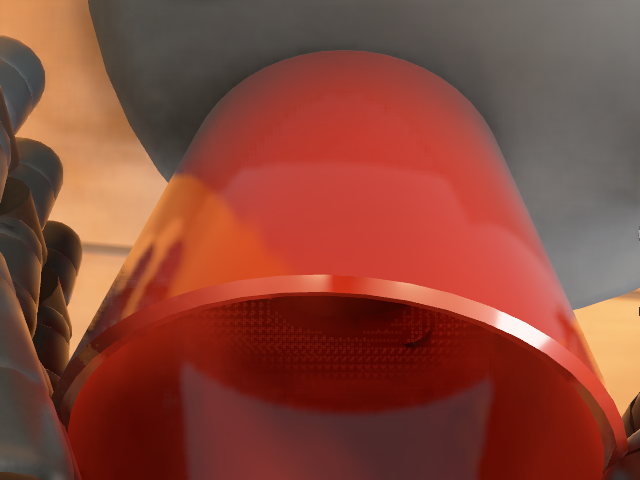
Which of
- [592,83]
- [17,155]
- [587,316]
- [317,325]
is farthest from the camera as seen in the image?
[587,316]

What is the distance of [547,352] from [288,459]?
83 mm

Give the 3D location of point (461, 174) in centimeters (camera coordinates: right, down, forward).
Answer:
(2.2, -1.0, 9.0)

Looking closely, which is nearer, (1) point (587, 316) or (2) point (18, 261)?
(2) point (18, 261)

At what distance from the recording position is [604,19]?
0.12m

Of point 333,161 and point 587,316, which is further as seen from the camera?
point 587,316

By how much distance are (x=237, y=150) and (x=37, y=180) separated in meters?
0.05

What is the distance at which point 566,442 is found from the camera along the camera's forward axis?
97 millimetres

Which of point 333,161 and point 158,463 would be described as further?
point 158,463

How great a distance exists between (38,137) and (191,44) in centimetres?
6.7

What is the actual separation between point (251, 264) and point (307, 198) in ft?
0.05

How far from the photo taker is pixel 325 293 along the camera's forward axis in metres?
0.06

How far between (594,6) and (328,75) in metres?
0.06

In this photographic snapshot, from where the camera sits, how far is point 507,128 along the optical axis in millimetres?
138

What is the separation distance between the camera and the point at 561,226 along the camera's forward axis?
154 millimetres

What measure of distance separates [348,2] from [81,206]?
108 mm

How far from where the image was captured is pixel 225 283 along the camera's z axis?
65 millimetres

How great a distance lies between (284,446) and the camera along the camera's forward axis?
5.32 inches

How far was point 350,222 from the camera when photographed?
71 millimetres

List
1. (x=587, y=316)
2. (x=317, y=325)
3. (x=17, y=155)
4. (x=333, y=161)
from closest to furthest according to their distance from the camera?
(x=333, y=161), (x=17, y=155), (x=317, y=325), (x=587, y=316)

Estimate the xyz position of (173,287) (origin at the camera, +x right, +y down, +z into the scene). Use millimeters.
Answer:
(-17, 5, 68)

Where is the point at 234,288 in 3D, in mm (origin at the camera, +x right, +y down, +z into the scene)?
(-9, 5, 64)

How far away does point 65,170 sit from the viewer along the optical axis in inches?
6.91
